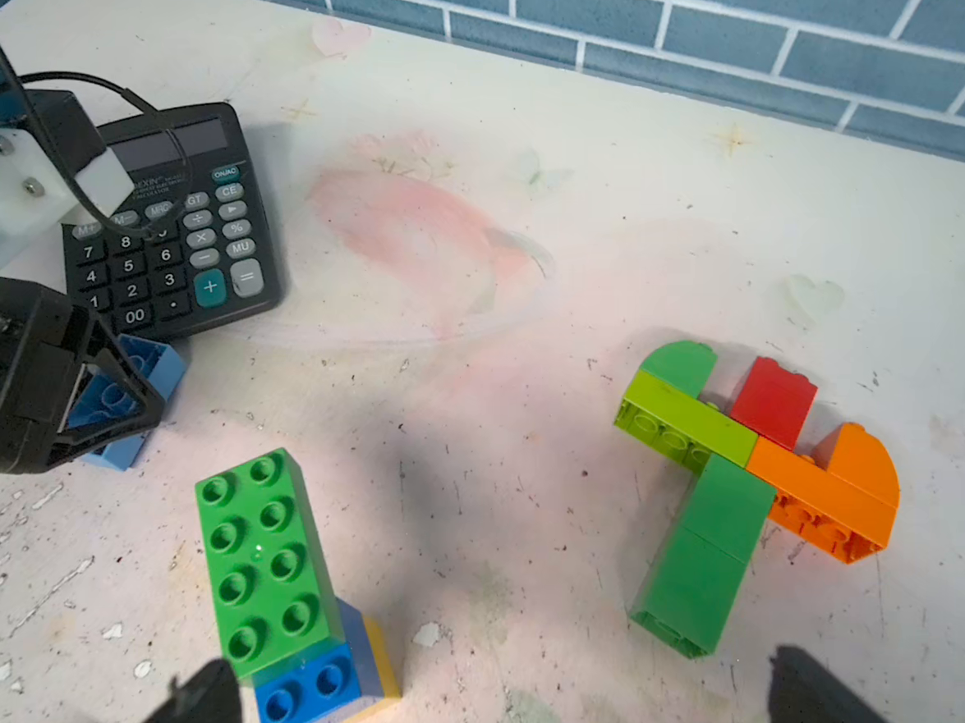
To crop this photo so the long green brick @ [278, 614] is cut out but the blue lego brick @ [102, 405] stays in, which side should be trimmed: right or left? -> Right
Moving straight at a fixed speed, which of the black calculator or the long green brick @ [278, 614] would take the camera fewer seconds to touch? -> The long green brick
With only the camera's flash as light, would the black calculator receive less flash light than the long green brick @ [278, 614]? -> Yes
Cropping away the lower part of the picture bit by bit, which of the blue lego brick @ [102, 405] or the long green brick @ [278, 614] is the last to remain? -> The blue lego brick
After the wrist spins the camera 180 degrees about its viewing axis, where does the black calculator appear, right or left? -> Right
If you swept your eyes down from the top edge of the picture, which of the black calculator or the blue lego brick @ [102, 405] would you come to first? -> The black calculator
